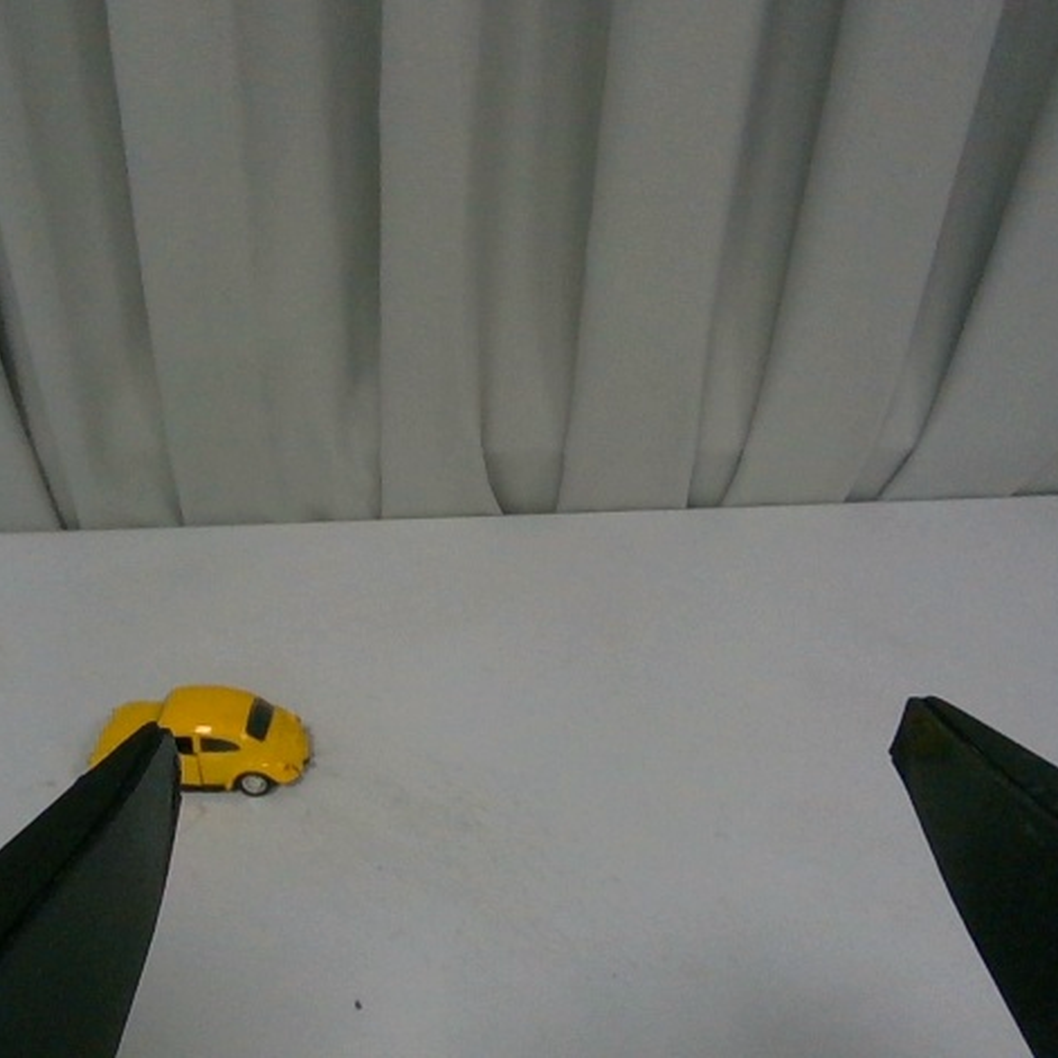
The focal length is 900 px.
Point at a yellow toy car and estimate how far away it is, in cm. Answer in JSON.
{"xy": [239, 742], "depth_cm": 38.8}
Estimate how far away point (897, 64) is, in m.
0.469
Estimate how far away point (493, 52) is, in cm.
46.4
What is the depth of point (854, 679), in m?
0.511
